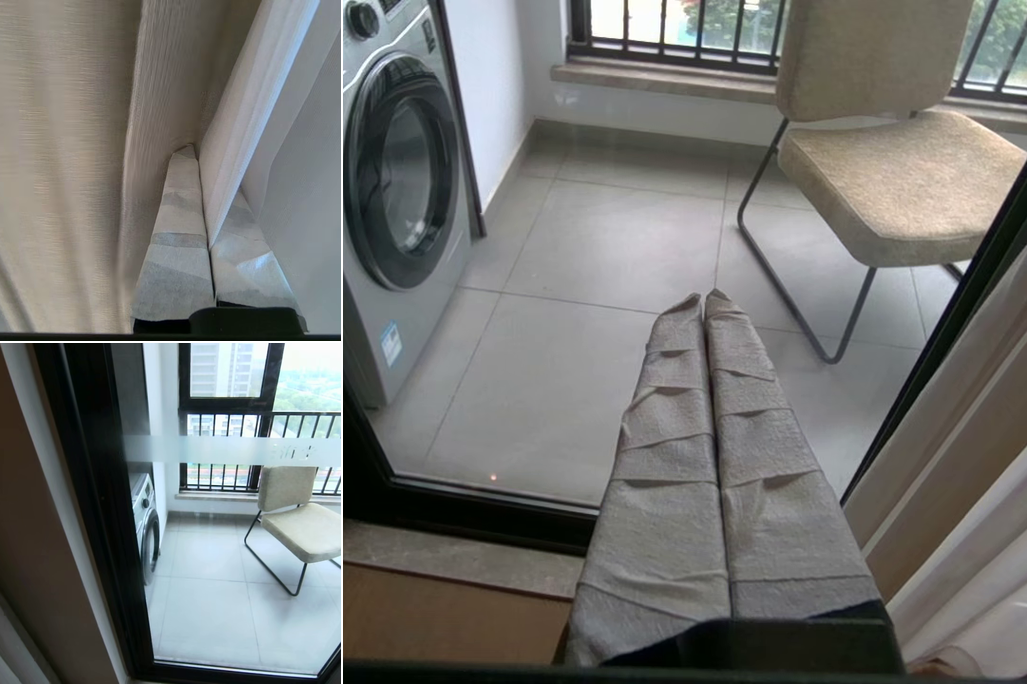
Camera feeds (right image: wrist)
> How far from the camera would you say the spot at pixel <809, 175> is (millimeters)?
1292 mm
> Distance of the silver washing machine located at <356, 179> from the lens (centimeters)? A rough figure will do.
91 cm
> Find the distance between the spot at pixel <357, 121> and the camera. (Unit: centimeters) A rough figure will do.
89 cm
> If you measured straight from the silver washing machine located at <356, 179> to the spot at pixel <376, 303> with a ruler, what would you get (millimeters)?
225 mm
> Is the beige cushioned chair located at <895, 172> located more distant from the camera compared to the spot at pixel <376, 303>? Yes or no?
Yes
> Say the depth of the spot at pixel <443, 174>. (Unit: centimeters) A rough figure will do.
120 cm
